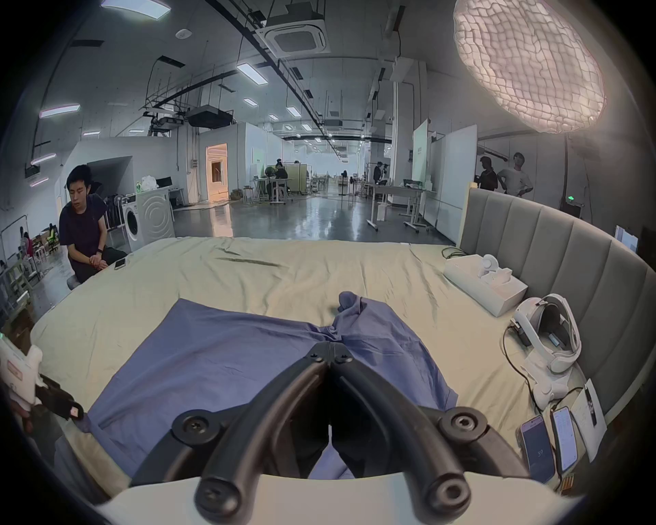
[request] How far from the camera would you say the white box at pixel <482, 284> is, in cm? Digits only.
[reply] 48.9
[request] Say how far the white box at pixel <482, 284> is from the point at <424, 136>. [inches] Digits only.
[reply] 155.1
